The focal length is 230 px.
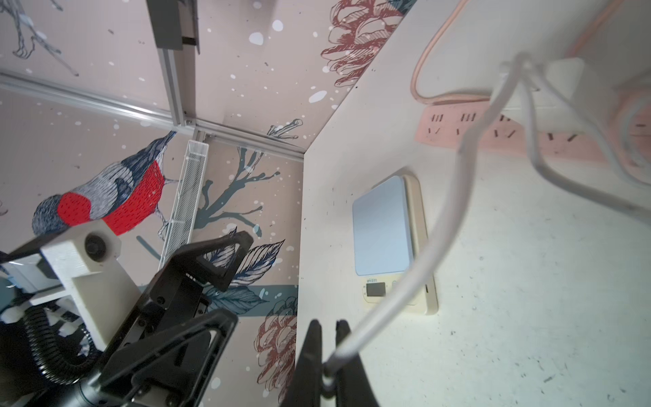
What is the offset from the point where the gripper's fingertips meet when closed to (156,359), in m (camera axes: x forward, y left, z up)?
(0.049, 0.109, -0.043)

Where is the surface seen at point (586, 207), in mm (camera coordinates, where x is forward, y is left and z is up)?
(175, -200, -5)

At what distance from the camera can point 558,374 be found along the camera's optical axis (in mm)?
176

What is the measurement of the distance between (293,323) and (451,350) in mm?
588

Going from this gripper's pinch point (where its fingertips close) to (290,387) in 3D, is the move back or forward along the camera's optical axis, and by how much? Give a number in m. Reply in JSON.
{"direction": "back", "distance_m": 0.033}

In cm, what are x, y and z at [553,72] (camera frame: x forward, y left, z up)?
(13.3, -13.2, 7.0)

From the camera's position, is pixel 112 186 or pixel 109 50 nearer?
pixel 109 50

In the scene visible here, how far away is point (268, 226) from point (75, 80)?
627 millimetres

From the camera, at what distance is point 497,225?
0.230 meters

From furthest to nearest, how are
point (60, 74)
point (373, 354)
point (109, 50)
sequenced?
point (60, 74)
point (109, 50)
point (373, 354)

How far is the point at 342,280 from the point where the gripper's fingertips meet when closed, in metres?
0.403

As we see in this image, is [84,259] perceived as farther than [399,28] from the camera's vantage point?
No

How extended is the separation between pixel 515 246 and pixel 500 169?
0.241 feet

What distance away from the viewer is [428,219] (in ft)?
1.016

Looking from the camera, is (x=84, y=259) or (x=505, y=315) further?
(x=505, y=315)

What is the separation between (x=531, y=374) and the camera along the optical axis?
0.625ft

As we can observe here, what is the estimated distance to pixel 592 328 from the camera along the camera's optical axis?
0.164 meters

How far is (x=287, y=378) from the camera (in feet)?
2.277

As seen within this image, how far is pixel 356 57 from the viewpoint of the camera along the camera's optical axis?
0.548m

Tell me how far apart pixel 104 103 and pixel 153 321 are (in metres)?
0.742

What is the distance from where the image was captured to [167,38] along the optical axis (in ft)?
1.103

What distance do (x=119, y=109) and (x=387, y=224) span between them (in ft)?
2.654

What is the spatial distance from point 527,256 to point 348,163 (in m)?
0.374

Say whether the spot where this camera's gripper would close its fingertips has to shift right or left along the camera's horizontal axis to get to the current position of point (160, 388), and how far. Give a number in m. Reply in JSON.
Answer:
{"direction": "left", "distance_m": 0.113}

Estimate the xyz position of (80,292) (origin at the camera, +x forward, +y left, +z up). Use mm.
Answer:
(161, 174, -60)

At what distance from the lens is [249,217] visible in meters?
0.775

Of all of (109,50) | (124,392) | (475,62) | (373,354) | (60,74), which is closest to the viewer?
(124,392)
